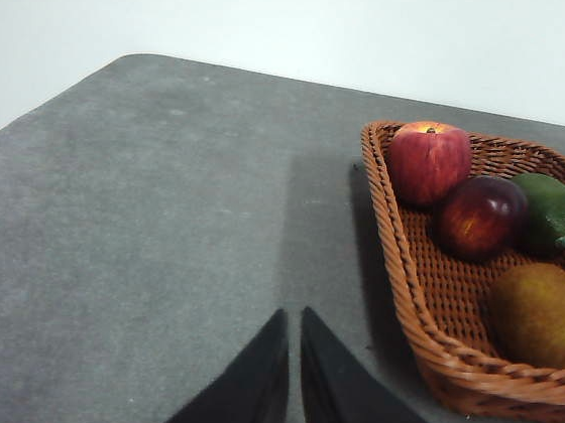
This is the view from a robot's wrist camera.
d(the dark red-purple fruit near [479, 217], the brown wicker basket near [439, 303])	0.07 m
3D dist point [411, 220] to the green fruit near [550, 213]	0.10 m
which farther the golden-brown fruit near [550, 317] vs the dark red-purple fruit near [479, 217]	The dark red-purple fruit
depth of the green fruit near [550, 213]	0.34 m
range to the red apple near [429, 162]	0.36 m
the brown wicker basket near [439, 303] z distance from camera	0.30 m
distance from camera to point [495, 123]	0.68 m
